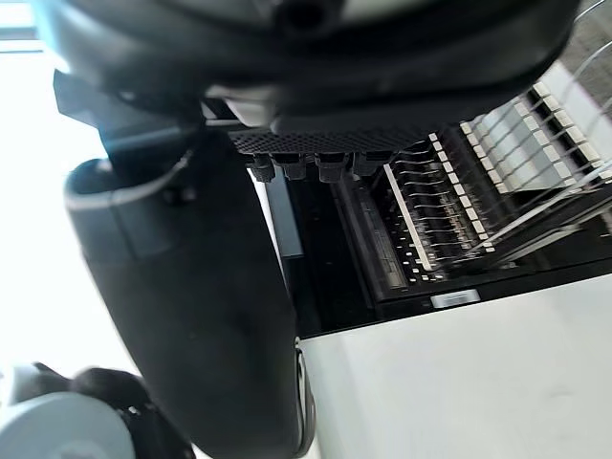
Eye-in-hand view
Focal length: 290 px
Q: Along the viewing direction, how far away is the surface at column 281, row 322?
A: 15.7 cm B: 6.8 cm C: 10.3 cm D: 4.4 cm
A: B
Q: What's the as-the-crow-flies distance from the surface at column 281, row 322 to the surface at column 544, row 338?
A: 41.5 cm B: 58.5 cm
A: A
Q: What is the depth value of the surface at column 469, row 329?
A: 55.7 cm B: 33.8 cm
A: B
Q: Work out whether the surface at column 544, row 338 or the surface at column 398, row 397 is the more distant one.
A: the surface at column 398, row 397 B: the surface at column 544, row 338
A: B
Q: What is the depth value of the surface at column 425, row 325?
A: 33.2 cm B: 7.2 cm C: 12.0 cm D: 20.0 cm
A: A
Q: Out of the surface at column 502, row 326 and the surface at column 119, row 70, which one is the farther away?
A: the surface at column 119, row 70 B: the surface at column 502, row 326
A: B
Q: How far is the surface at column 398, row 397 located from the surface at column 469, row 329?
A: 11.8 cm B: 25.8 cm
A: A
Q: Determine the distance from the surface at column 425, row 325 to the surface at column 502, row 326.
A: 16.4 cm B: 9.9 cm
A: B
